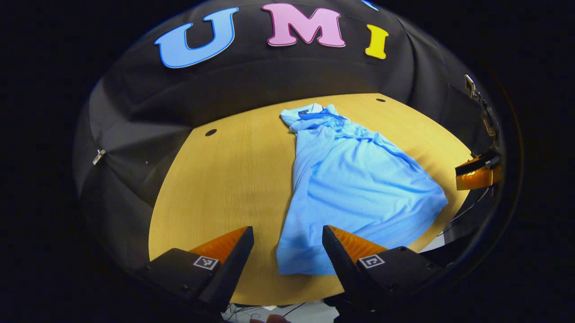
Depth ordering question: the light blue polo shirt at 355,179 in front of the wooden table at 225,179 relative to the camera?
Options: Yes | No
Yes
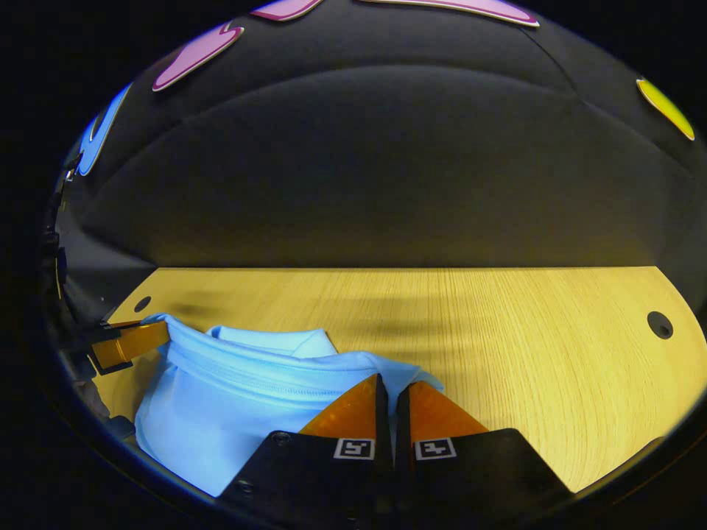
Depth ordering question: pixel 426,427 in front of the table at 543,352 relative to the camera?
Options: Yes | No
Yes
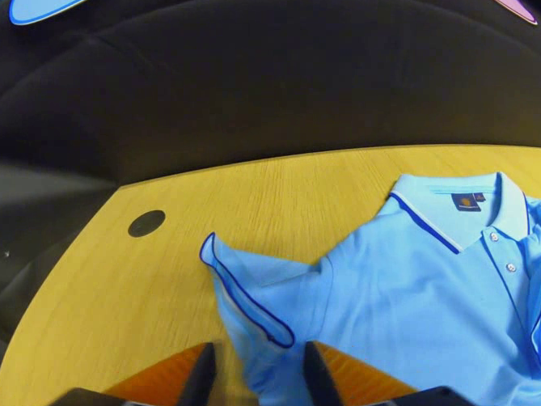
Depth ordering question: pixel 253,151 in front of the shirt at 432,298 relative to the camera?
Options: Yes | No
No
